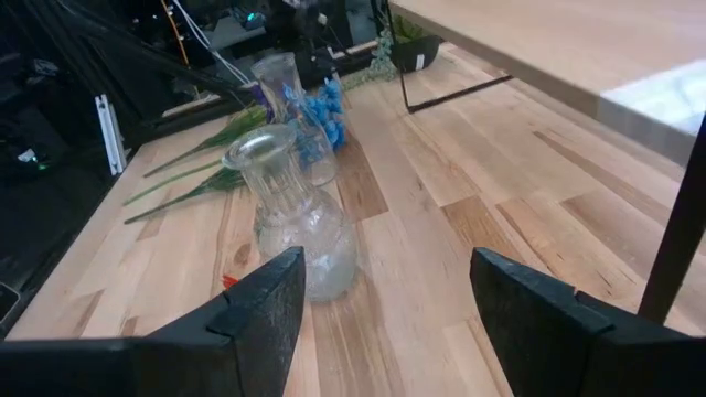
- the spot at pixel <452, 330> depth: 239 millimetres
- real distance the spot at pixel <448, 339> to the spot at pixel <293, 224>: 127 millimetres
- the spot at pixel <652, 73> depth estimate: 143 millimetres
